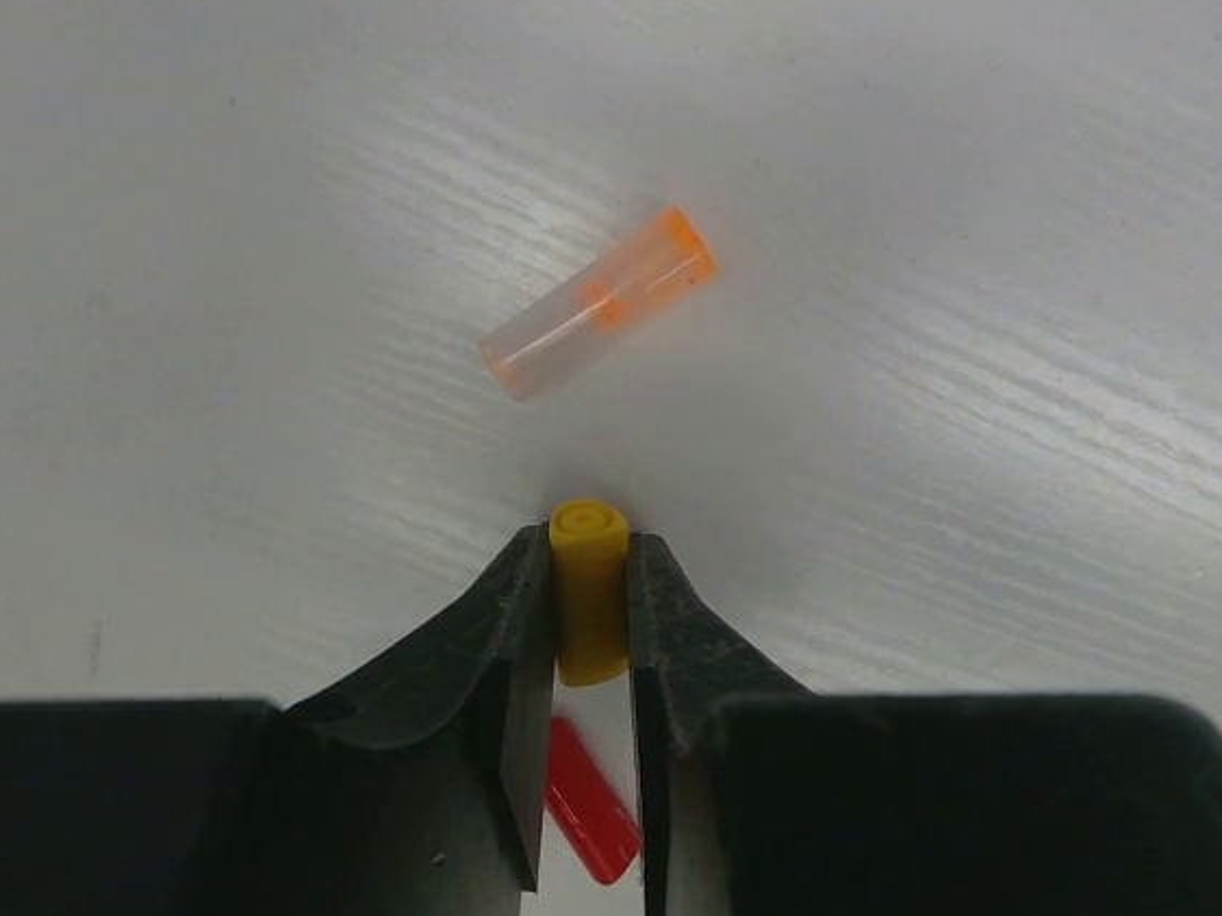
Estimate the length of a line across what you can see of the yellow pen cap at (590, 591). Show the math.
Physical size: about 3.1 cm
Endpoints: (590, 500), (590, 684)
Apparent size = 684 - 500 = 184 px
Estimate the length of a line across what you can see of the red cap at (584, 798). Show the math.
Physical size: about 1.3 cm
Endpoints: (555, 817), (612, 781)
Apparent size = sqrt((612 - 555)^2 + (817 - 781)^2) = 67 px
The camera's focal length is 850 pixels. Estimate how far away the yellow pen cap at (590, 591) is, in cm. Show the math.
Distance from the camera = focal length * physical size / apparent size = 850 * 3.1 / 184 = 14.3 cm
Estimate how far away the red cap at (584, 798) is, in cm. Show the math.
Distance from the camera = focal length * physical size / apparent size = 850 * 1.3 / 67 = 16.5 cm
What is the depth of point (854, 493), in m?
0.15
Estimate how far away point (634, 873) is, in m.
0.17
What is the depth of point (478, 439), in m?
0.15
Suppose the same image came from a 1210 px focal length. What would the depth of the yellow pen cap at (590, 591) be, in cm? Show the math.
Distance from the camera = focal length * physical size / apparent size = 1210 * 3.1 / 184 = 20.4 cm
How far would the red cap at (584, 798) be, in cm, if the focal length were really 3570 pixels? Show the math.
Distance from the camera = focal length * physical size / apparent size = 3570 * 1.3 / 67 = 69.3 cm
